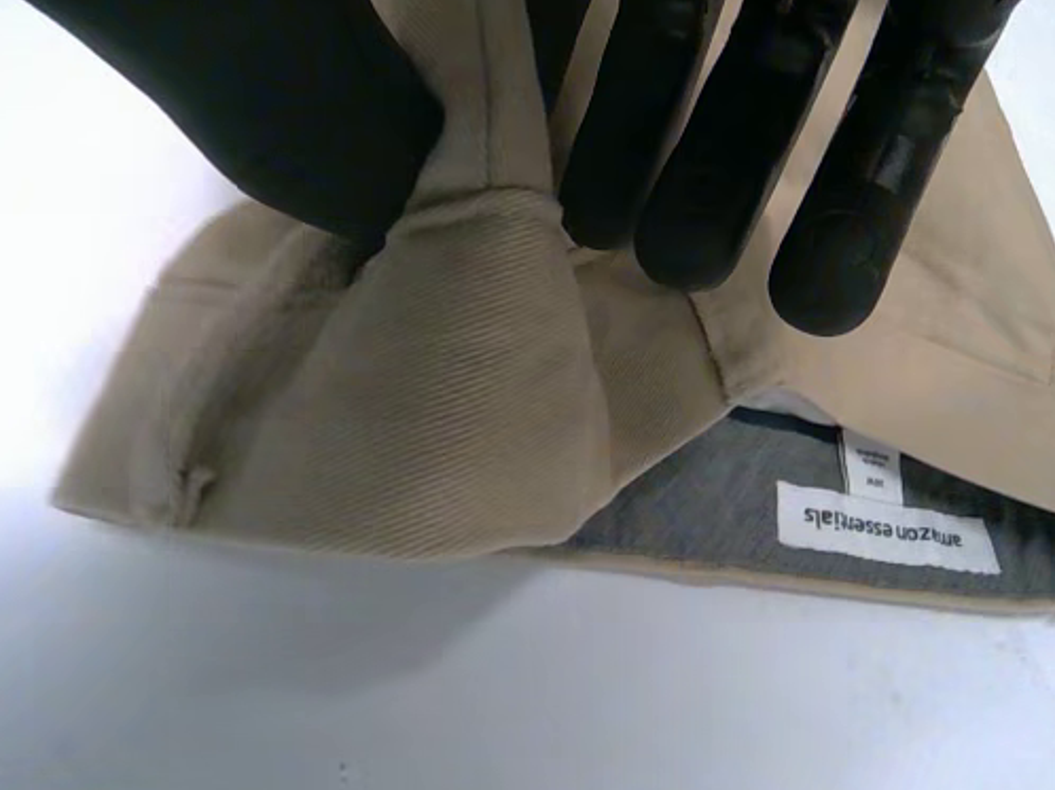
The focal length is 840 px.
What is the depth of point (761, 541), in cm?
21.0
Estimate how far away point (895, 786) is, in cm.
19.5
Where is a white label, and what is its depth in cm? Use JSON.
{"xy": [890, 524], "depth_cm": 22.7}
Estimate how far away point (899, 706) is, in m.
0.21
